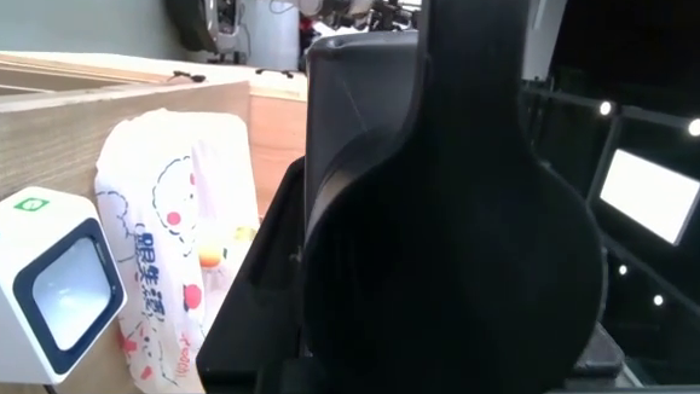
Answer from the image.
Give me the range from the camera to point (114, 342).
448 millimetres
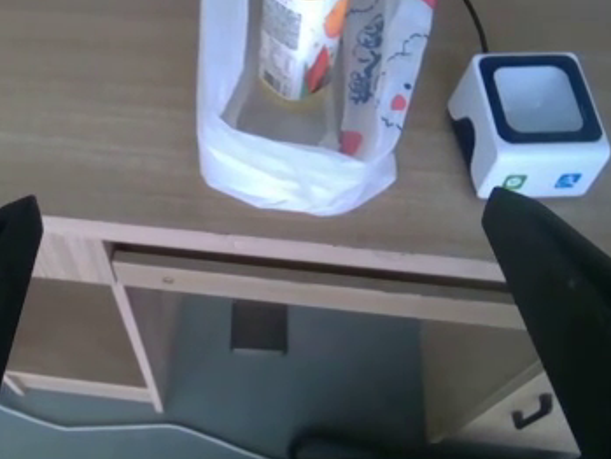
Give me the range from the camera to point (221, 458).
1003 millimetres
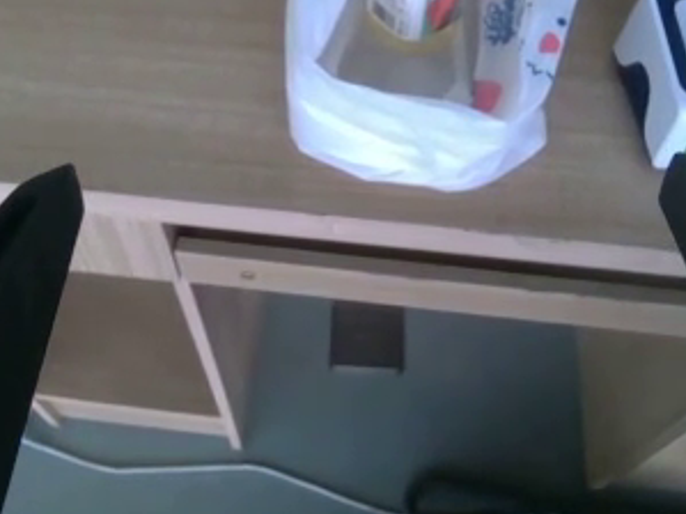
Give me the range from the camera to point (239, 393).
976 millimetres
